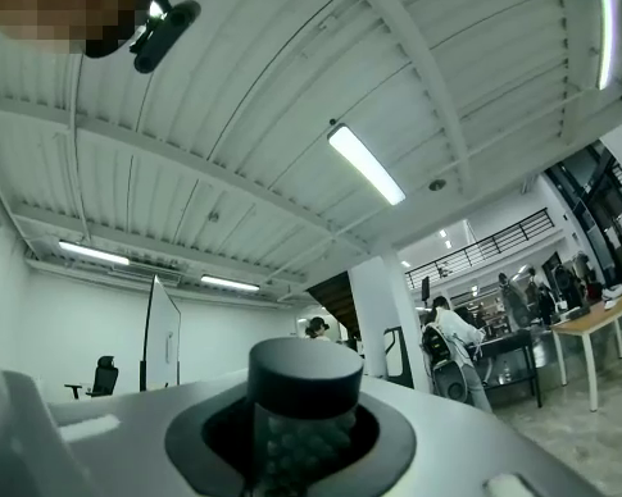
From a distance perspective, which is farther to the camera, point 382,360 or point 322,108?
point 382,360

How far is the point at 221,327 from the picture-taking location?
13.154 feet

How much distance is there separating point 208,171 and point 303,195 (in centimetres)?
111.0

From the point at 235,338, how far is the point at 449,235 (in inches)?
299.90

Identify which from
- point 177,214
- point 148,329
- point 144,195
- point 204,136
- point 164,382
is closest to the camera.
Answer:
point 148,329

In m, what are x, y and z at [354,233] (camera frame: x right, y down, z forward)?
(0.728, -0.253, 3.234)

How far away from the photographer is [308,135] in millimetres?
1694

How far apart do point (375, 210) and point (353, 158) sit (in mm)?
1063

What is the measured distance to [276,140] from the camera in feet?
5.53

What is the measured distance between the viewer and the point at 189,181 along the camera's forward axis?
1859 millimetres

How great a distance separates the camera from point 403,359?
2691 mm

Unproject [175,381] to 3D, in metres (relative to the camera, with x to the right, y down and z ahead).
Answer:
(-1.395, 1.336, 1.439)

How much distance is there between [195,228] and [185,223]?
17.0 centimetres

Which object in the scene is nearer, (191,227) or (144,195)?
(144,195)

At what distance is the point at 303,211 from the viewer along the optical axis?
8.165 ft

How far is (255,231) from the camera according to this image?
9.234ft

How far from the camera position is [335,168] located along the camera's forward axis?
2064 millimetres

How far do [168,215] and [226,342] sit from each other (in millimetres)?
3157

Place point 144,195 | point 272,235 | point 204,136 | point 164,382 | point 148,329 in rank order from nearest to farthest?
point 148,329
point 164,382
point 204,136
point 144,195
point 272,235

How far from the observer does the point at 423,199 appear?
8.694ft

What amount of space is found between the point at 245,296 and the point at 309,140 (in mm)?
3978

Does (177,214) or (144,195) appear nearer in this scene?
(144,195)

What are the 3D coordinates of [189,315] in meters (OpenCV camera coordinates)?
(-2.683, 1.437, 3.633)
